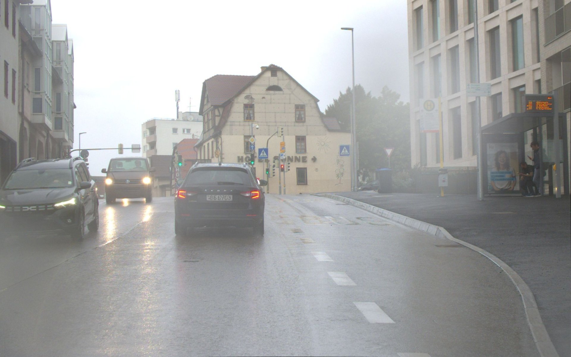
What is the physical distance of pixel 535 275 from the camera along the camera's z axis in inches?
554

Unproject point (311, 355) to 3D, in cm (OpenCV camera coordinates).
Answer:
(22, 143, 811)

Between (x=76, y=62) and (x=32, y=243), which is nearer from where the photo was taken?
(x=32, y=243)

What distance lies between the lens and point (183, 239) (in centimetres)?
1932

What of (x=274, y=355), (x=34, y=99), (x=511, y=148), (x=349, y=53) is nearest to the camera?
(x=274, y=355)

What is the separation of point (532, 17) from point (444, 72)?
13144 mm

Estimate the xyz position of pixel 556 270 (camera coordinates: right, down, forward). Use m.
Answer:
(3.82, 1.33, 14.23)

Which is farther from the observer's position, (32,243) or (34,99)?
(34,99)

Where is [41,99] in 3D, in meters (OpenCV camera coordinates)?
(-11.11, -3.43, 46.78)

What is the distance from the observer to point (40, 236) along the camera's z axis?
19.4 m

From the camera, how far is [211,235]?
19.4m

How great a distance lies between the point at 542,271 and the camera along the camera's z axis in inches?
565

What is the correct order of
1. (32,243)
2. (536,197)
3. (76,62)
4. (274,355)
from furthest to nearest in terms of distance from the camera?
(76,62) > (536,197) > (32,243) > (274,355)

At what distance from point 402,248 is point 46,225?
6804mm

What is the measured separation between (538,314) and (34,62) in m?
37.7

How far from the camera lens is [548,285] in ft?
41.0

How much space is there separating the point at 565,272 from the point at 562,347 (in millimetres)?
5947

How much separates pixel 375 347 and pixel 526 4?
161 ft

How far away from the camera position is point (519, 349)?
335 inches

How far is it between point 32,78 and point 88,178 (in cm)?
2413

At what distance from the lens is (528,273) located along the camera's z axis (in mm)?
14229

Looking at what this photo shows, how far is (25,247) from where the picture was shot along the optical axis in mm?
19187

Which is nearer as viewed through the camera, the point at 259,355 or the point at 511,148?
the point at 259,355
